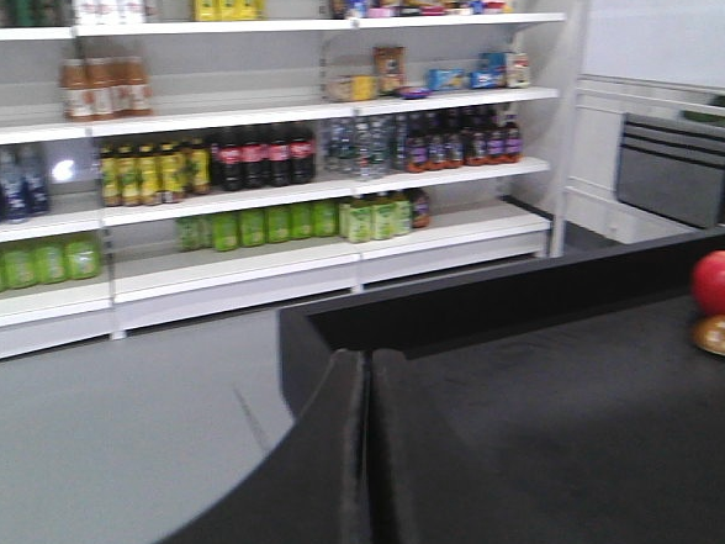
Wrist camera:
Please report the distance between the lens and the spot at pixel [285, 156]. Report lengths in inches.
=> Approx. 86.3 in
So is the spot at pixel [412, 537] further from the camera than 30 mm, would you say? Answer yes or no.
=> Yes
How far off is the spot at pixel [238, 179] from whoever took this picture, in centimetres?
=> Approx. 216.4 cm
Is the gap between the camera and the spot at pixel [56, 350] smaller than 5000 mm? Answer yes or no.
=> Yes
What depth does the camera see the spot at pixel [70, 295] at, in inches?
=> Approx. 81.8 in
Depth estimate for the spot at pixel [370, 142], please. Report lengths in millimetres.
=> Approx. 2280 mm
